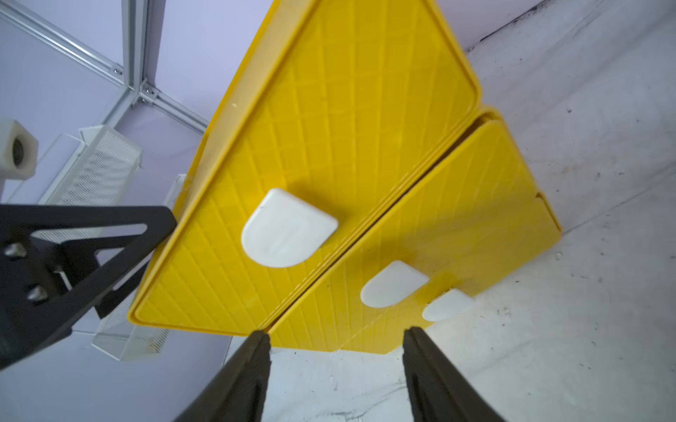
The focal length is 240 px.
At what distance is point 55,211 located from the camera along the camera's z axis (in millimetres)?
116

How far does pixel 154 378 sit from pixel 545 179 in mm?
746

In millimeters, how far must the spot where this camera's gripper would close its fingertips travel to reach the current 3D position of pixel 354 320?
83

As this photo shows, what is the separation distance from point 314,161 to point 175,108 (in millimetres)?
673

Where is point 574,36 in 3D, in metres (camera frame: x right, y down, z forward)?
(0.233, -0.153, 0.227)

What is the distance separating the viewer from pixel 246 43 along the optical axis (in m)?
0.405

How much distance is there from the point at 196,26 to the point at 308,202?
1.537 ft

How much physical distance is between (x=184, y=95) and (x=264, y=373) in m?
0.660

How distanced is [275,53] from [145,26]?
1.643 feet

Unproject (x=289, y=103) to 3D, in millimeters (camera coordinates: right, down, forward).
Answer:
(-15, -32, 79)

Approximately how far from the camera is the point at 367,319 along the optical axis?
0.177m

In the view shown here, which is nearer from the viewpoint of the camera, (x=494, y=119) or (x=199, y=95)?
(x=494, y=119)

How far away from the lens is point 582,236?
0.562 ft

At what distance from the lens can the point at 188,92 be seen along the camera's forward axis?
0.554 m

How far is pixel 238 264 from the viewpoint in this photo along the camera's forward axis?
4.62 inches

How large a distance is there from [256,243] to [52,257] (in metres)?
0.178

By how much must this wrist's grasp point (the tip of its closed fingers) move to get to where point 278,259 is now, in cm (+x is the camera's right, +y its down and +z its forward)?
(-2.6, -2.8, 1.3)

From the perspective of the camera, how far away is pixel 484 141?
101mm

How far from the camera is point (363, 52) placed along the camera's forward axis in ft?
0.244

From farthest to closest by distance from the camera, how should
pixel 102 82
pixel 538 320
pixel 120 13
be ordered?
pixel 102 82, pixel 120 13, pixel 538 320

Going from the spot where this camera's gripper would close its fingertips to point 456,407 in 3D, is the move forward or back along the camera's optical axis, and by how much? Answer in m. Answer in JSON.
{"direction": "back", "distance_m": 0.037}

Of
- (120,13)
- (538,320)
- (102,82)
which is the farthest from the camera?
(102,82)

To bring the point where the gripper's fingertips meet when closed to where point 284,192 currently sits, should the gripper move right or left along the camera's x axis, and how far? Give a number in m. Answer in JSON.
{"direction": "left", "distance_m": 0.020}

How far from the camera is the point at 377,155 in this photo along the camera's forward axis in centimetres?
9.8

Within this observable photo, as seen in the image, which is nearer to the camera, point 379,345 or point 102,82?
point 379,345

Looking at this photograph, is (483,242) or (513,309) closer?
(483,242)

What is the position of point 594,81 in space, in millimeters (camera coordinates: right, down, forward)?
(223, -99, 201)
